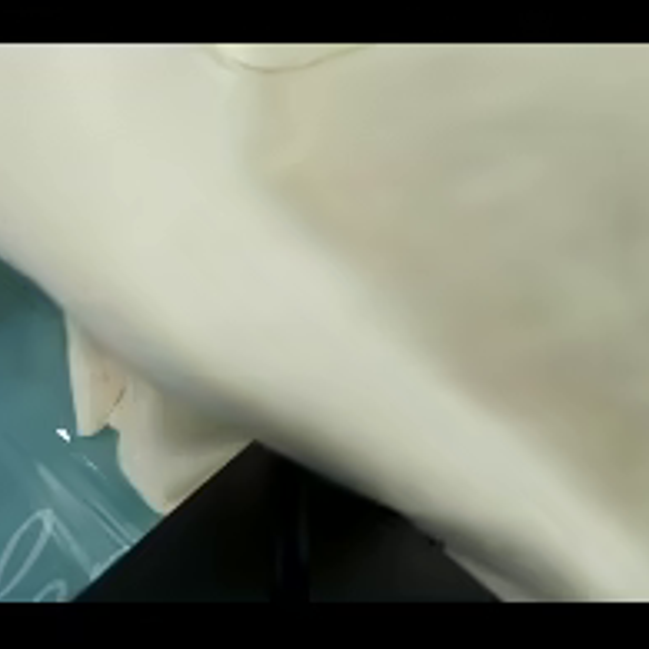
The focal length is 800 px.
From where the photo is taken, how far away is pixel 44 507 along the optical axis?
17.9 cm

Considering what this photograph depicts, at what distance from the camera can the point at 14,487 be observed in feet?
0.567

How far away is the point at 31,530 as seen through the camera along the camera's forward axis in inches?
7.04

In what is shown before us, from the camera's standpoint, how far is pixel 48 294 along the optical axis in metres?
0.164

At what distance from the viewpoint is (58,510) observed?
181mm

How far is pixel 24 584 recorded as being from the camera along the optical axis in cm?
18.1

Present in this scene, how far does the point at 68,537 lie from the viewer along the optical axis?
0.606 ft

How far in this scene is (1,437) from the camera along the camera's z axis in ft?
0.550

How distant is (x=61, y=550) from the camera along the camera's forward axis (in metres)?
0.185
